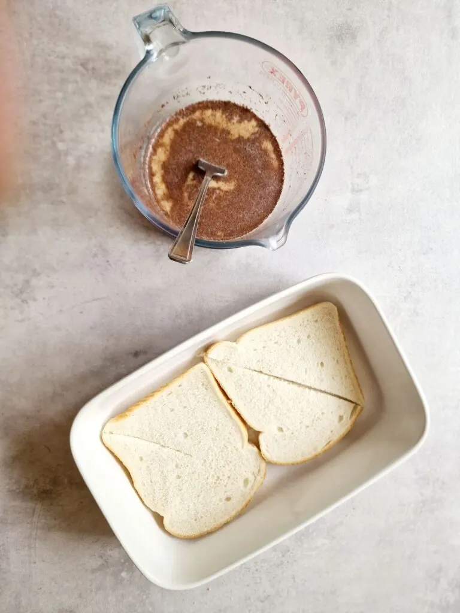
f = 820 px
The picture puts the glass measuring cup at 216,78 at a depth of 63.4 cm.
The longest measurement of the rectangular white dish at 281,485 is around 26.2 cm.
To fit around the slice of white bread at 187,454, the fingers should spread 11.6 cm.
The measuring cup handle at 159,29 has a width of 3.5 cm.
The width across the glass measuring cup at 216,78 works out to 15.7 cm.
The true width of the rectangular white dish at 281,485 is 17.0 cm.
